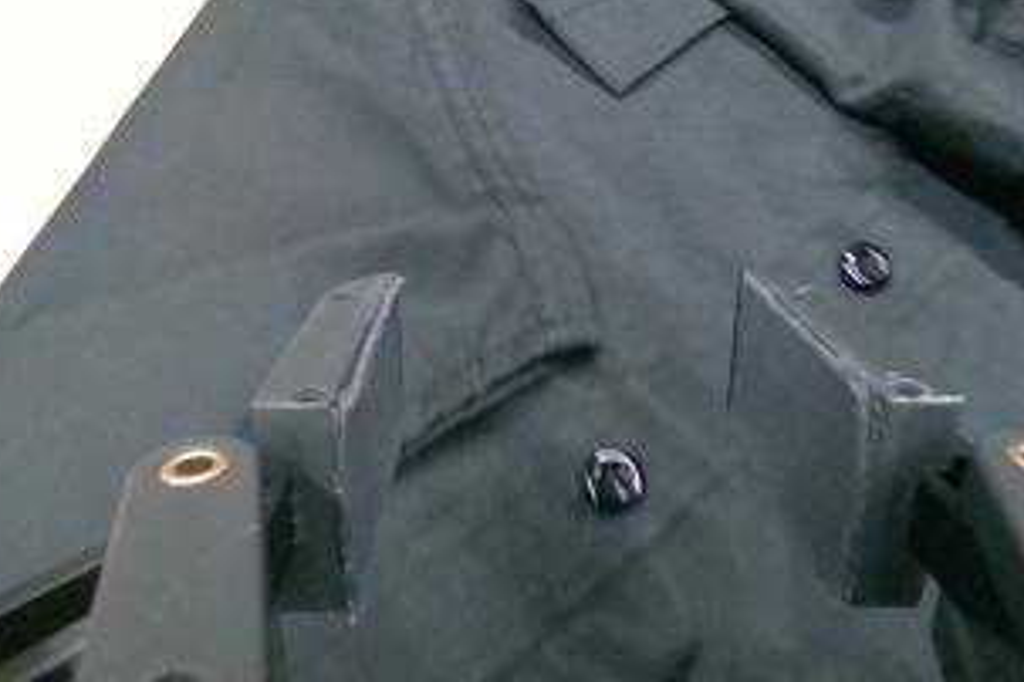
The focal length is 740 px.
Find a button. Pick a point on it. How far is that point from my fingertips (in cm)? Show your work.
Where the fingertips would meet: pixel (557, 319), depth ~ 11.2 cm
Button: pixel (613, 477), depth ~ 13.7 cm
Ahead = object depth - fingertip depth = 13.7 - 11.2 = 2.5 cm
Right of the fingertips ~ 1.3 cm
Down from the fingertips ~ 3.1 cm
Total distance = sqrt(ahead**2 + right**2 + down**2) = sqrt(2.5**2 + 1.3**2 + 3.1**2) = 4.2 cm
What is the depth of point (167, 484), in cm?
6.4
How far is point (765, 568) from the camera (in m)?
0.130
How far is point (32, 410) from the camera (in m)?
0.144
